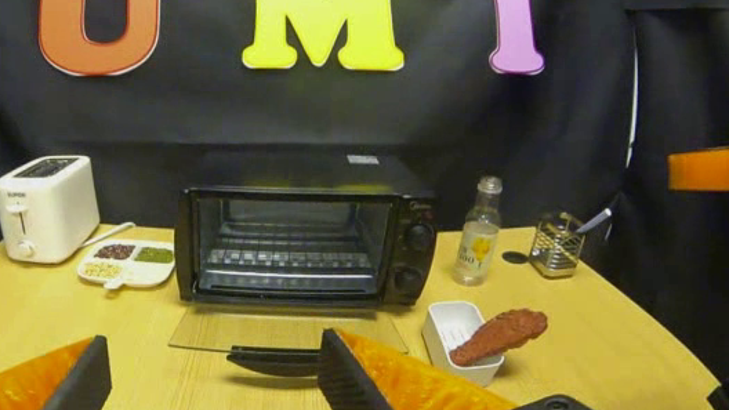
| the point at x=472, y=235 observed depth | 65 centimetres. |
| the point at x=315, y=195 camera depth | 51 centimetres. |
| distance the point at x=231, y=95 to the oven at x=304, y=245 | 37 centimetres. |
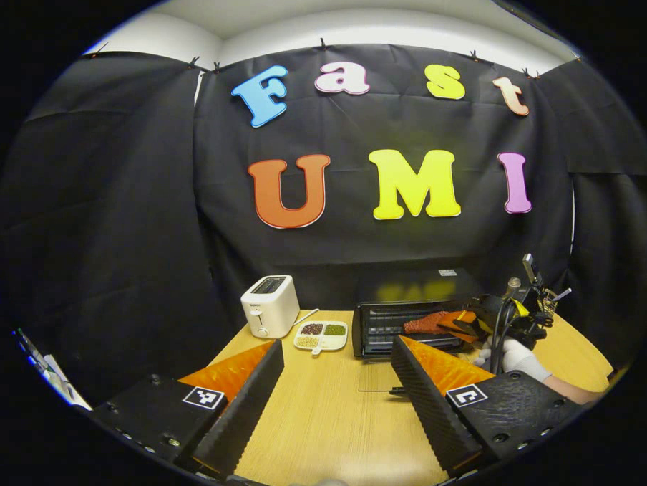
| the black electric oven at x=414, y=304 observed depth | 43 centimetres. |
| the point at x=164, y=317 camera depth | 62 centimetres. |
| distance the black electric oven at x=414, y=304 to the white toaster at x=270, y=305 | 37 centimetres. |
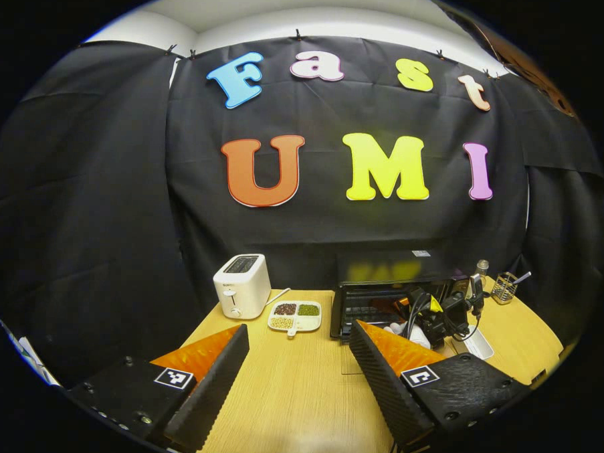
| the electric oven at x=390, y=292 observed depth | 41 centimetres. |
| the white toaster at x=241, y=286 camera depth | 52 centimetres. |
| distance the point at x=388, y=130 to the wooden bench at x=303, y=393 | 93 centimetres. |
